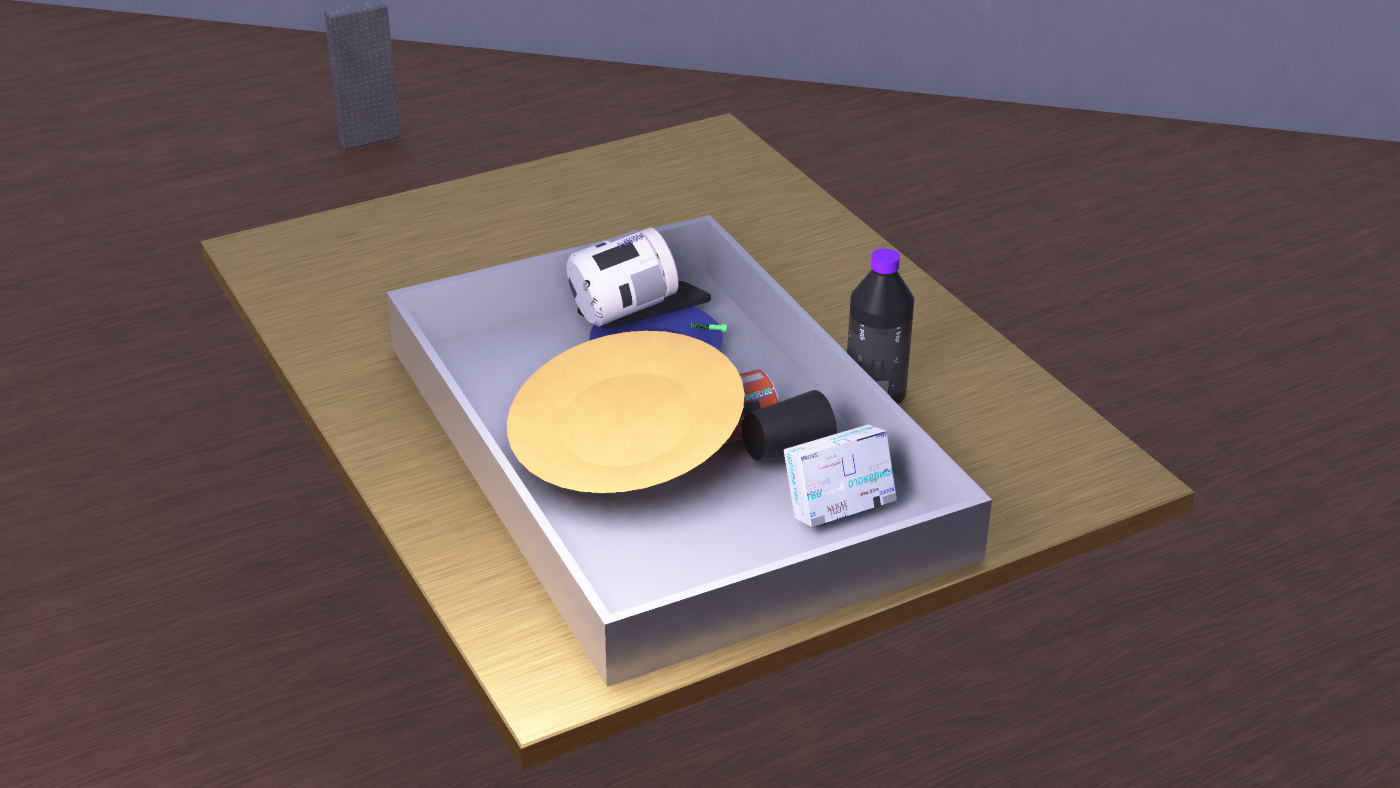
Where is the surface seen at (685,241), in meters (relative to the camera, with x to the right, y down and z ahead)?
(-0.017, -0.180, 2.166)

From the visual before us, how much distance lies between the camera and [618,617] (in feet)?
5.238

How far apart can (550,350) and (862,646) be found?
1029 mm

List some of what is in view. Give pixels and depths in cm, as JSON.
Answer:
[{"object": "cup", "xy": [787, 425], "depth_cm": 184.8}, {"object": "bottle", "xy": [882, 324], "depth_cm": 191.9}]

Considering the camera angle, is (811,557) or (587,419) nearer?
(811,557)

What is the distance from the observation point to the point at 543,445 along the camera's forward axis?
1833mm

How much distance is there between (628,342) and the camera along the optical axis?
1.929 metres

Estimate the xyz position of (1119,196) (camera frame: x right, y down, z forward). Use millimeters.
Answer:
(934, -440, 4081)

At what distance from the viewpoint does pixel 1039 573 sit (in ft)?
9.956

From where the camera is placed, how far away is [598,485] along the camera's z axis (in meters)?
1.770

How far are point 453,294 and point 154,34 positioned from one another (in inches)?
119.37

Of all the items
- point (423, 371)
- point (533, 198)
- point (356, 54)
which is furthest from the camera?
point (356, 54)

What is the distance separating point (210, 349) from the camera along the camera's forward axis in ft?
11.674

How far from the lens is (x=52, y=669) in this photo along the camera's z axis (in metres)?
2.833

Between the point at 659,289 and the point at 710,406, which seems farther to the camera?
the point at 659,289

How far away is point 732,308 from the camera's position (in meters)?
2.139

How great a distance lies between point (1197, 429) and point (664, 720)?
1.222 m

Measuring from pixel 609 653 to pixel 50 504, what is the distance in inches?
73.65
